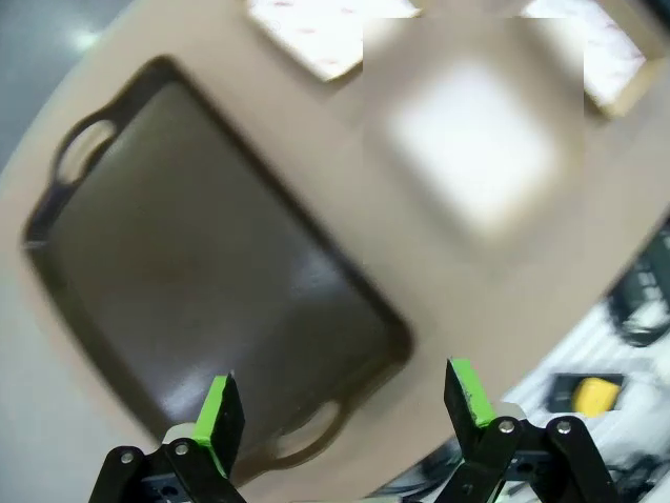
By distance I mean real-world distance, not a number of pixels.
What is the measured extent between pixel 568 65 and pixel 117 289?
53.4cm

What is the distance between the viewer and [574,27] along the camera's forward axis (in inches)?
12.11

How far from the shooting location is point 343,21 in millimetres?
329

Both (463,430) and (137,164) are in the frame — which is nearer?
(463,430)

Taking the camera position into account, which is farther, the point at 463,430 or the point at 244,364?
the point at 244,364

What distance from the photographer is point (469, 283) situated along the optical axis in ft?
1.107

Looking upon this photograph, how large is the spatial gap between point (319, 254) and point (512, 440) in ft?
0.882

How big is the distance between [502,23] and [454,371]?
36.2 centimetres

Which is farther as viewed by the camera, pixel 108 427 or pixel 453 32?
pixel 108 427

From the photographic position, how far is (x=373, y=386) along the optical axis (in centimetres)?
32.3

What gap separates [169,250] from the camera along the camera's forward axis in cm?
35.1

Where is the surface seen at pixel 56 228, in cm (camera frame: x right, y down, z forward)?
(-32.9, -2.8, 36.5)

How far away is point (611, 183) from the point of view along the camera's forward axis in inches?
12.57

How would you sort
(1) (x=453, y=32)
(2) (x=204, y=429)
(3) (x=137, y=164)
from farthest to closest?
(3) (x=137, y=164) > (1) (x=453, y=32) > (2) (x=204, y=429)

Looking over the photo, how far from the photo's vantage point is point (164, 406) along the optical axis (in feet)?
1.180

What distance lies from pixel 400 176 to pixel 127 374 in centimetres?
35.2

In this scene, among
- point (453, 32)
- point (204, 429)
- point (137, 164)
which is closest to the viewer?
point (204, 429)

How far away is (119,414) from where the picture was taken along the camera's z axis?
36.9cm

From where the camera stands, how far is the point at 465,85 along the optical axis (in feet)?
1.068

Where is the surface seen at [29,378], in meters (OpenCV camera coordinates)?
(-0.418, 0.172, 0.379)

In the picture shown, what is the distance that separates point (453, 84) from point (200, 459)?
1.162 ft

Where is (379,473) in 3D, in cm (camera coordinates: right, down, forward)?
(4.7, 23.3, 35.2)

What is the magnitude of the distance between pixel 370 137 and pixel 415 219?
8.5 centimetres
